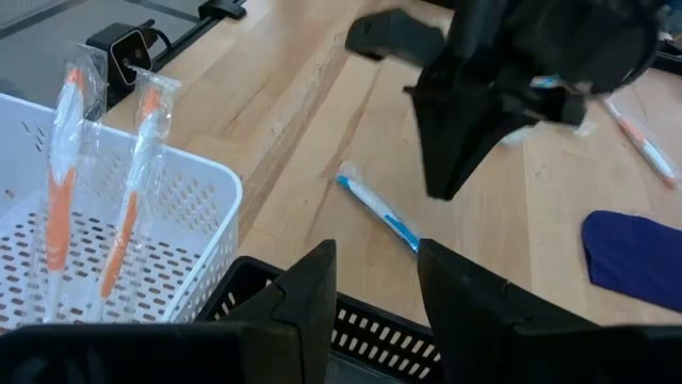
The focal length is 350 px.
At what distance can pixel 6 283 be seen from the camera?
22.1cm

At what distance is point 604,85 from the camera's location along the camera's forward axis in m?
0.175

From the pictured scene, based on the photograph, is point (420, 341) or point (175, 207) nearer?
point (420, 341)

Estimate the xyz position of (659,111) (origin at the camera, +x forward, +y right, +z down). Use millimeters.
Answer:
(493, 459, -118)

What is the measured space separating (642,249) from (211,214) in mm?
383

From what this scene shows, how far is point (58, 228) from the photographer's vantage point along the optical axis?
195 millimetres

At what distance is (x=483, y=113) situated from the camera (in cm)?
20.9

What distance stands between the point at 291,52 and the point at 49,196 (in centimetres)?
32.6

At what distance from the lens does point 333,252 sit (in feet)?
0.310

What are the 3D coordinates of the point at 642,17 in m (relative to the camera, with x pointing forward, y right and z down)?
(0.157, 0.138, -0.081)

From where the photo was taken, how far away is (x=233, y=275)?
19.6 cm

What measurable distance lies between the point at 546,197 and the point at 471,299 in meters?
0.334

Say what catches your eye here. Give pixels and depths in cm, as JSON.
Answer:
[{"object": "black crate", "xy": [353, 331], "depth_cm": 21.1}]

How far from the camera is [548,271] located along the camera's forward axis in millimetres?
295

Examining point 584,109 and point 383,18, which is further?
point 584,109

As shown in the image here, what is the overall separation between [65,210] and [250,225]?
0.395 feet

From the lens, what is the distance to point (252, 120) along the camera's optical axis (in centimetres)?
35.7

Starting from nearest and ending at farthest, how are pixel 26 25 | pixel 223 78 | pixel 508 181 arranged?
pixel 508 181
pixel 223 78
pixel 26 25
